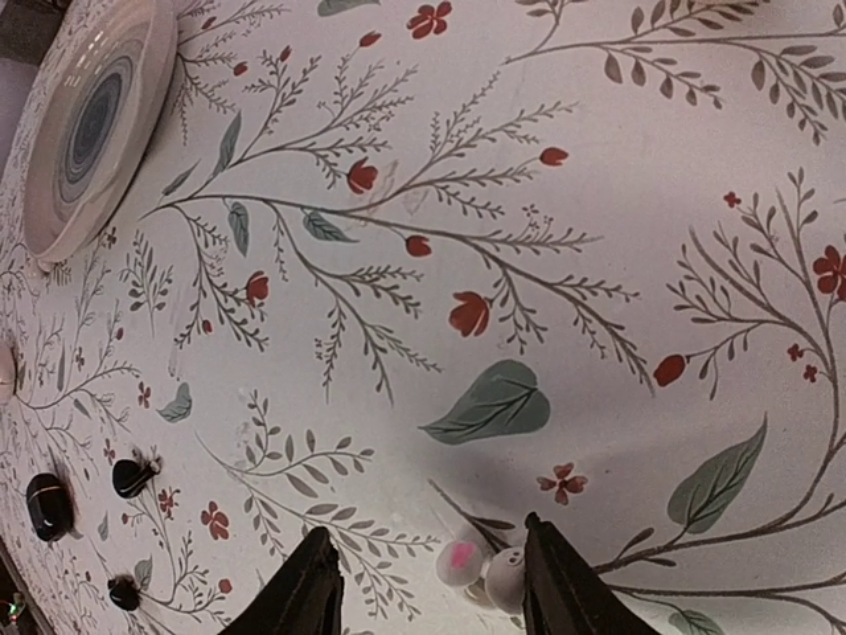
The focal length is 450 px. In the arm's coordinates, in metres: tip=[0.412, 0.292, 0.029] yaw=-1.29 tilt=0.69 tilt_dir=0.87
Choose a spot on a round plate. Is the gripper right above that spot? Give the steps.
Round plate: pixel (103, 109)
Spot straight below the gripper: (462, 518)
Error right in the picture ≈ -0.221 m
Error up in the picture ≈ 0.199 m
Picture right, in the arm's axes = (cos(yaw), sin(yaw)) = (cos(-1.29), sin(-1.29)) = (0.277, -0.961)
Picture up, in the arm's axes = (-sin(yaw), cos(yaw)) = (0.961, 0.277)
Move = error right × picture right + error up × picture up = -0.221 × (0.277, -0.961) + 0.199 × (0.961, 0.277) = (0.130, 0.268) m
Goal = tip + move = (0.412, 0.292) + (0.130, 0.268) = (0.542, 0.560) m
Distance to move = √(0.130² + 0.268²) = 0.298 m
Lined up (within 0.02 m)? 0.298 ≥ 0.02, so no
